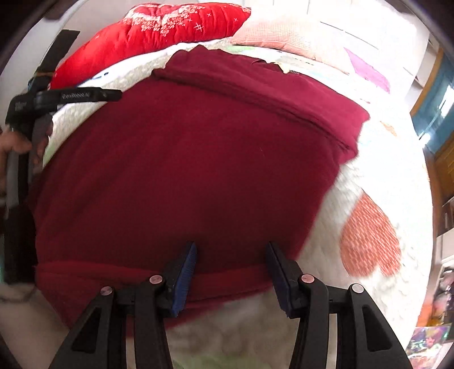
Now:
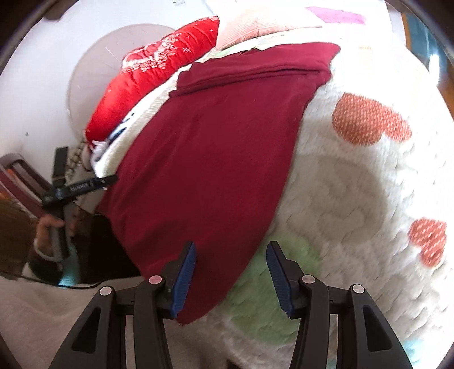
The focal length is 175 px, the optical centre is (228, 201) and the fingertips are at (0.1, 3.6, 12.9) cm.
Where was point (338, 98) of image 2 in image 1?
[355, 196]
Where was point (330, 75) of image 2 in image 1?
[354, 154]
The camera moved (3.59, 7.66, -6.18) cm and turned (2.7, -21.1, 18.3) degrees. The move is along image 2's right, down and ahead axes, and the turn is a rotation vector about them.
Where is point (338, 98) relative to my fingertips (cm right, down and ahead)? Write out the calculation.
In image 1: (355, 196)
Lens distortion: large, but it mostly cancels out here
Corrected for the turn = (355, 196) rotated by (-2.7, 21.1, -18.3) degrees = (482, 132)
Shift in x = 482 - 338 = 144 px
Pixels from centre = 482 - 228 = 254 px
Depth = (focal length * move right - pixels from centre * move ahead) / shift = (175 * 3.59 - 254 * (-6.18)) / 144 = (628.25 - (-1569.72)) / 144 = 2197.97 / 144 = 15.3 cm
Right of the camera ~ 13.3 cm
Down from the camera ~ -12.5 cm
From the fingertips = (right, down, depth) - fingertips = (13.3, -12.5, 15.3) - (0.1, 3.6, 12.9) = (13.2, -16.1, 2.4) cm
Between the fingers? no
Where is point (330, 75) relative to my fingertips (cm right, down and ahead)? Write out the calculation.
In image 1: (354, 154)
Lens distortion: large, but it mostly cancels out here
Corrected for the turn = (354, 154) rotated by (-2.7, 21.1, -18.3) degrees = (454, 79)
Shift in x = 454 - 330 = 124 px
Pixels from centre = 454 - 228 = 226 px
Depth = (focal length * move right - pixels from centre * move ahead) / shift = (175 * 3.59 - 226 * (-6.18)) / 124 = (628.25 - (-1396.68)) / 124 = 2024.93 / 124 = 16.3 cm
Right of the camera ~ 14.2 cm
Down from the camera ~ -17.3 cm
From the fingertips = (right, down, depth) - fingertips = (14.2, -17.3, 16.3) - (0.1, 3.6, 12.9) = (14.1, -20.9, 3.4) cm
Between the fingers? no
